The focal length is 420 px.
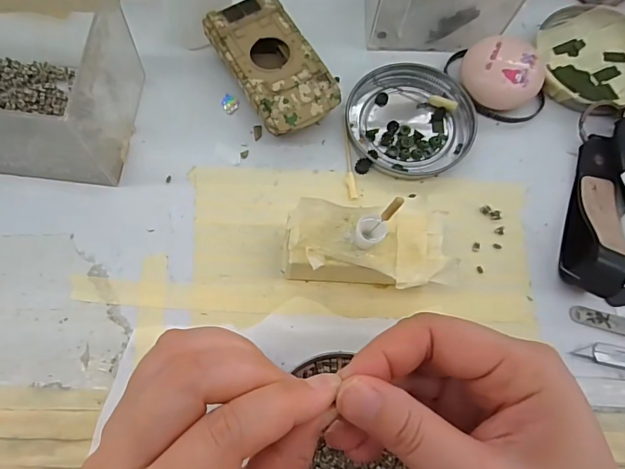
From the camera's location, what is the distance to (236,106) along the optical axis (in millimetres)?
281

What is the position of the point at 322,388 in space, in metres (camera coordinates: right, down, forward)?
(0.003, 0.054, 0.144)

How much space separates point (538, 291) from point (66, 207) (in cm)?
28.4

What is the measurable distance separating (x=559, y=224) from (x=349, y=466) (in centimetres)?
18.7

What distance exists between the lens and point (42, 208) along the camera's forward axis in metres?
0.245

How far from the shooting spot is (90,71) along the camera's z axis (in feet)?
0.688

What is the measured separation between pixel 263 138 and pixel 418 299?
13.8 centimetres

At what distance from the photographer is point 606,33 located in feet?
1.050

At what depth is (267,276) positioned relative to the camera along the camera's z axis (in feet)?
0.789

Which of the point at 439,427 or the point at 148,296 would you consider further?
the point at 148,296

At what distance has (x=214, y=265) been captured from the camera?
0.239 meters

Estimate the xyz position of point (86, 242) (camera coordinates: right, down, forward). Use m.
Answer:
(-0.137, 0.005, 0.240)

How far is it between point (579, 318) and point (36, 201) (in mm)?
326

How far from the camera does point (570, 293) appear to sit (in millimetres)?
255

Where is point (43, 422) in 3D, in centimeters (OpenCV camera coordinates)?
(-14.2, 9.9, 19.9)

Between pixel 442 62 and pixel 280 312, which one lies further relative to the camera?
pixel 442 62

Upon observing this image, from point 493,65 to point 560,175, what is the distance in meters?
0.080

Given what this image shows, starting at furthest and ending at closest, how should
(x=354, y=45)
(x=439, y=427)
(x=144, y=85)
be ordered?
1. (x=354, y=45)
2. (x=144, y=85)
3. (x=439, y=427)

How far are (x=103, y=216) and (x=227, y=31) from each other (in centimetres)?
13.9

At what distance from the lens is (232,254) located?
0.241 metres

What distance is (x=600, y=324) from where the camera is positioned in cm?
24.7

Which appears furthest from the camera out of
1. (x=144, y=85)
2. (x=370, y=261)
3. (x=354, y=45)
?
(x=354, y=45)

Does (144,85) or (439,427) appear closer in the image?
(439,427)
